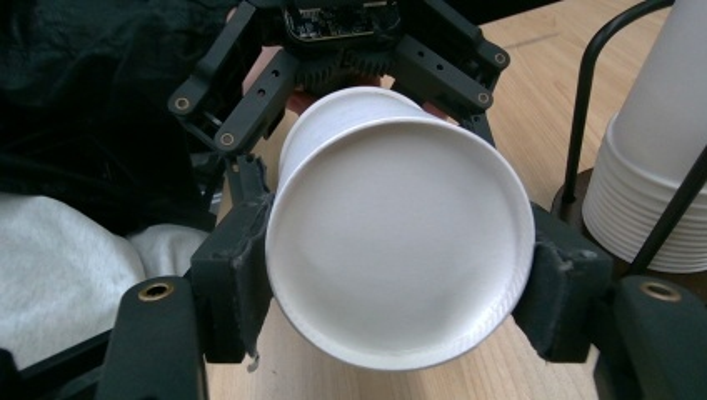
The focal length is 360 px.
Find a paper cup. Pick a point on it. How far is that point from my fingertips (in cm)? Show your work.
Where the fingertips would meet: pixel (381, 220), depth ≈ 11.2 cm
Paper cup: pixel (401, 239), depth ≈ 7.3 cm
Ahead = object depth − fingertip depth = 7.3 − 11.2 = -3.9 cm
Right of the fingertips ≈ 0.1 cm
Down from the fingertips ≈ 0.1 cm
Distance = √(ahead² + right² + down²) = √((-3.9)² + 0.1² + 0.1²) = 3.9 cm
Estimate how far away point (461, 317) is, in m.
0.08
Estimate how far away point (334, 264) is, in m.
0.07
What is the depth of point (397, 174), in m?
0.07
